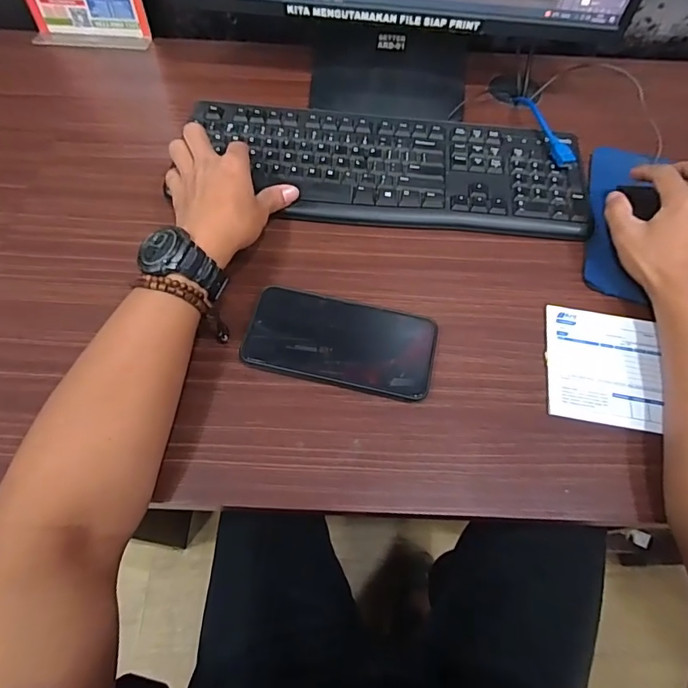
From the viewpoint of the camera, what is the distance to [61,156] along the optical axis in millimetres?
484

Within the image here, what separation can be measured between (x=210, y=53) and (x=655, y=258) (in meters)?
0.614

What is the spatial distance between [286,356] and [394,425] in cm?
10.9

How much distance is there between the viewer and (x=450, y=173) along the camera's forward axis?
18.69 inches

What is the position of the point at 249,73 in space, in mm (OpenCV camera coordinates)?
(-131, -373, 616)

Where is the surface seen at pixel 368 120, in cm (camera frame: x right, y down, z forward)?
(2.8, -25.5, 50.7)

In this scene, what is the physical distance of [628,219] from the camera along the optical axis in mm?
405

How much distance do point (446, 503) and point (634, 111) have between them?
0.499 metres

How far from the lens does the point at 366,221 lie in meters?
0.463

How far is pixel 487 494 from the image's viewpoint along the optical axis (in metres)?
0.340

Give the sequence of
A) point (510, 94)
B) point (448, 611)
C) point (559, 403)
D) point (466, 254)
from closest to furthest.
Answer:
point (559, 403) < point (466, 254) < point (510, 94) < point (448, 611)

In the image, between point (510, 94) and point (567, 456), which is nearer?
point (567, 456)

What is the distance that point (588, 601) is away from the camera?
51.8cm

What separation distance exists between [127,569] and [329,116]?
94.5 centimetres

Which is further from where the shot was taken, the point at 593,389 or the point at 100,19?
the point at 100,19

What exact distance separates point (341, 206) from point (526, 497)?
1.039 feet

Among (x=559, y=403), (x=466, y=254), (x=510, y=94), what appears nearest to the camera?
(x=559, y=403)

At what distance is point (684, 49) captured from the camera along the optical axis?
629 millimetres

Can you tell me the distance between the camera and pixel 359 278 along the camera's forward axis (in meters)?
0.438

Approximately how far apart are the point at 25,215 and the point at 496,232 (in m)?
0.476

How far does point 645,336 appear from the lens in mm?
403

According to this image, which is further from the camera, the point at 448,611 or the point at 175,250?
the point at 448,611

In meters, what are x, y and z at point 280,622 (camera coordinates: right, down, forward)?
(-0.072, 0.312, 0.500)
